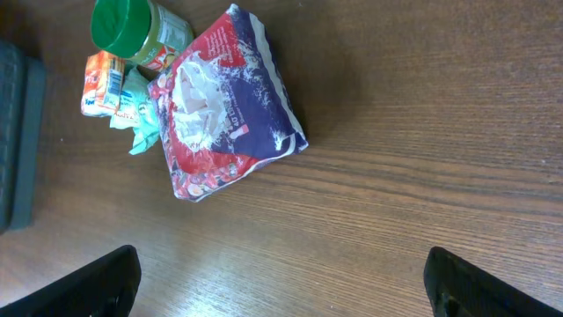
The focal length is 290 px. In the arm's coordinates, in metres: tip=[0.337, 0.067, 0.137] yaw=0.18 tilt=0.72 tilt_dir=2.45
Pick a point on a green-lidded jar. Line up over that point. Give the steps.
Green-lidded jar: at (139, 31)
Spot straight below the gripper: (372, 220)
Offset right in the image ≈ -0.196 m
Offset up in the image ≈ 0.174 m
Image right, in the arm's axes = (cos(yaw), sin(yaw)) = (cos(0.18), sin(0.18)) = (0.984, 0.179)
Image up, in the arm's axes = (-sin(yaw), cos(yaw)) = (-0.179, 0.984)
Move = offset right × image right + offset up × image up = -0.196 × (0.984, 0.179) + 0.174 × (-0.179, 0.984) = (-0.224, 0.136) m
Target = tip + move = (0.337, 0.067) + (-0.224, 0.136) = (0.113, 0.203) m
Length of the move = √((-0.224)² + 0.136²) = 0.262 m
Already lined up (within 0.02 m)? 0.262 ≥ 0.02, so no
